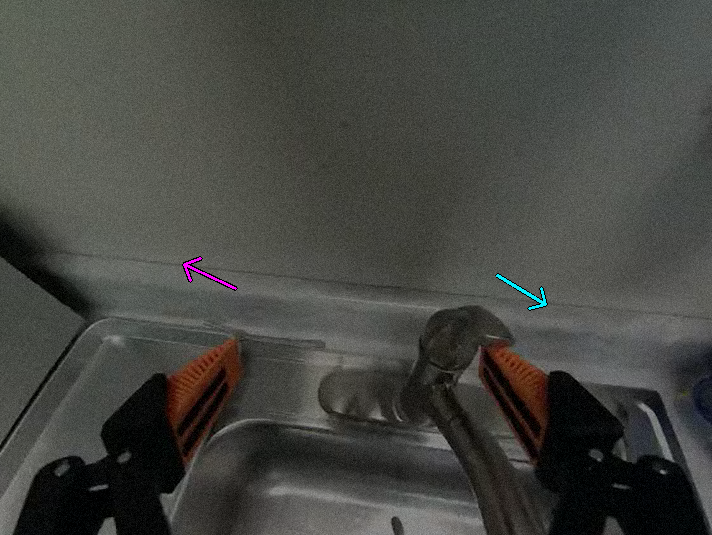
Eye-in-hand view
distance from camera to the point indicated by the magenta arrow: 41 cm
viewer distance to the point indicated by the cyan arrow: 37 cm
